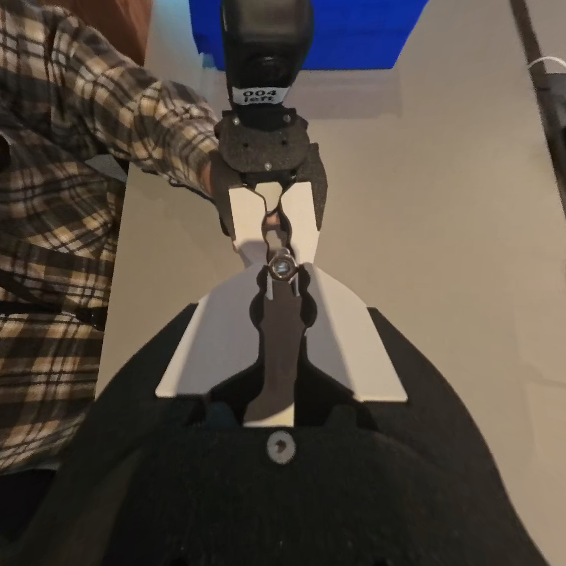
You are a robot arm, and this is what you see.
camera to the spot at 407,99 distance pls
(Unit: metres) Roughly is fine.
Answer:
0.35 m
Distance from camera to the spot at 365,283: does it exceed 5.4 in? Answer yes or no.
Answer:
yes
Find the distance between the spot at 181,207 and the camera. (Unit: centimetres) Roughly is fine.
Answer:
32 cm
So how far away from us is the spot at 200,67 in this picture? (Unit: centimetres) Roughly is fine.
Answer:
36 cm
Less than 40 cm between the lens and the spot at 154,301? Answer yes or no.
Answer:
yes
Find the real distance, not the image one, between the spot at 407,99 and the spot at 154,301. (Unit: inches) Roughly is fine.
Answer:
18 in
